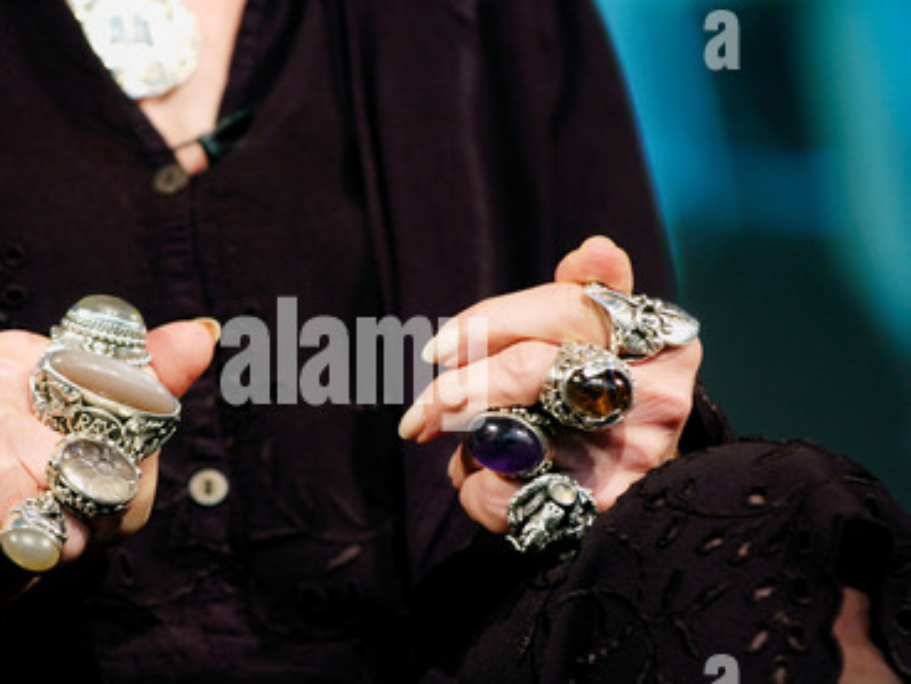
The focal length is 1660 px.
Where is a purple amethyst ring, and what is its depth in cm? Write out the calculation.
Position in the image: (511, 442)
Opposite edges: (466, 432), (550, 449)
Size in the image = sqrt((550 - 466)^2 + (449 - 432)^2) = 86 px
Real size ≈ 2.7 cm
Distance from the camera = focal length * real size / size in the image = 1660 * 2.7 / 86 = 52.1 cm
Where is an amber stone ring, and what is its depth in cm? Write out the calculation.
Position in the image: (587, 387)
Opposite edges: (545, 385), (632, 390)
Size in the image = sqrt((632 - 545)^2 + (390 - 385)^2) = 87 px
Real size ≈ 2.7 cm
Distance from the camera = focal length * real size / size in the image = 1660 * 2.7 / 87 = 51.5 cm
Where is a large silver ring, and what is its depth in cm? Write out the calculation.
Position in the image: (102, 400)
Opposite edges: (33, 372), (174, 427)
Size in the image = sqrt((174 - 33)^2 + (427 - 372)^2) = 151 px
Real size ≈ 4.6 cm
Distance from the camera = focal length * real size / size in the image = 1660 * 4.6 / 151 = 50.6 cm
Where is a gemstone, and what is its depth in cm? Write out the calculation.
Position in the image: (115, 380)
Opposite edges: (50, 355), (179, 407)
Size in the image = sqrt((179 - 50)^2 + (407 - 355)^2) = 139 px
Real size ≈ 4.2 cm
Distance from the camera = focal length * real size / size in the image = 1660 * 4.2 / 139 = 50.2 cm
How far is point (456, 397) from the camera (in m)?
0.533
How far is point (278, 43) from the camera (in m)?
0.670
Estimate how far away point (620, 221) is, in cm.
67.5
